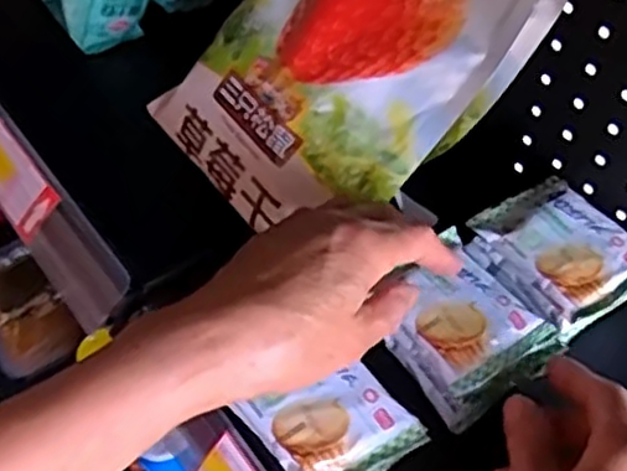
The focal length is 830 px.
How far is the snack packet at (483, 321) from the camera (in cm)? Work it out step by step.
Edges: (393, 269), (494, 403)
Physical span ~ 9.0 cm
Span in pixels = sqrt((494 - 393)**2 + (403 - 269)**2) = 168 px
Depth = focal length * physical span / span in pixels = 830 * 9.0 / 168 = 44.5 cm
